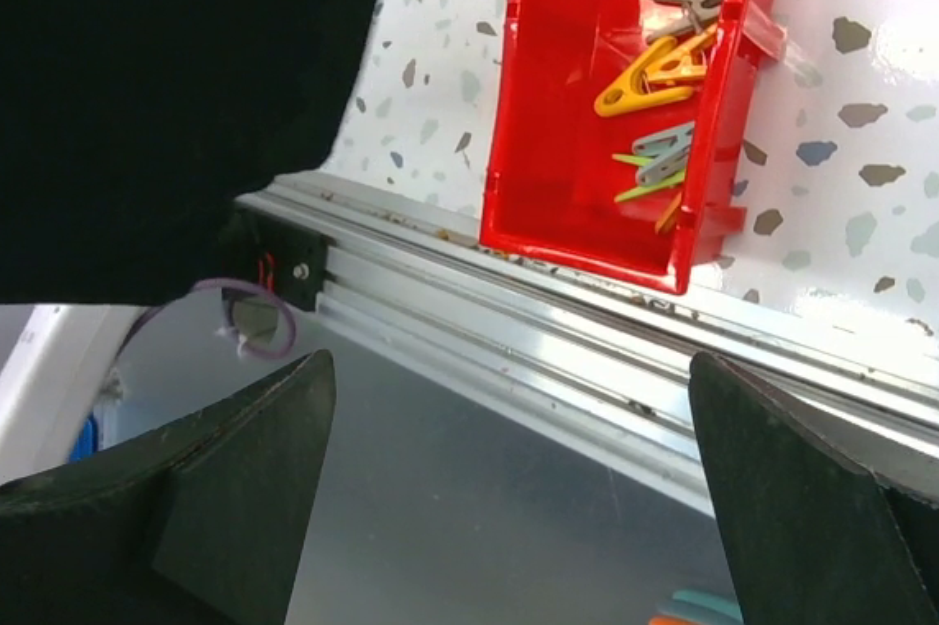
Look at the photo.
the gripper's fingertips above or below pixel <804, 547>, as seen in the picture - above
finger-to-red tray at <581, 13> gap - 28 cm
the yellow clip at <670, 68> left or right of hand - right
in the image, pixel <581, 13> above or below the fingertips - above
